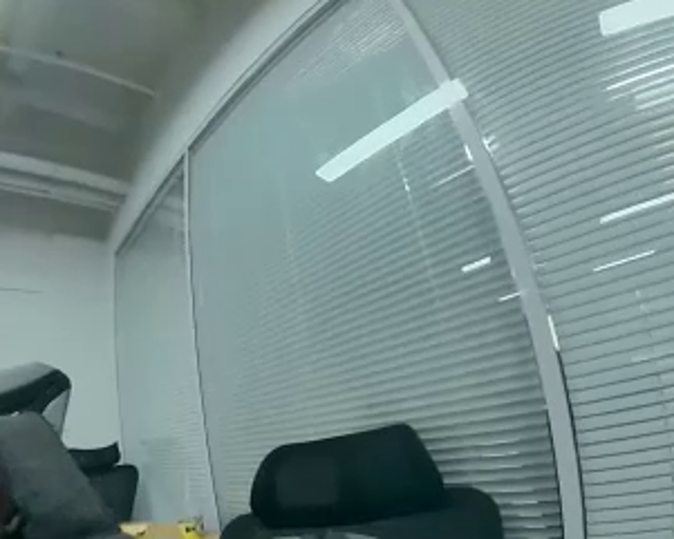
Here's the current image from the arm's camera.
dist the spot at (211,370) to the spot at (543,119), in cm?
Roughly 118.4 centimetres
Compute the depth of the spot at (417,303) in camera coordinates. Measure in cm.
Roughly 70.2 centimetres
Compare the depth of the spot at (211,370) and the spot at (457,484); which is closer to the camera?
The spot at (457,484)
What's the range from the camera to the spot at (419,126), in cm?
Roughly 80.3 centimetres
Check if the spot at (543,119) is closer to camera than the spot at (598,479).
Nope
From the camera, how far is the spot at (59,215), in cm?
Roughly 226.8 centimetres
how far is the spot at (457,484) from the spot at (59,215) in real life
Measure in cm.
Roughly 308.1 centimetres
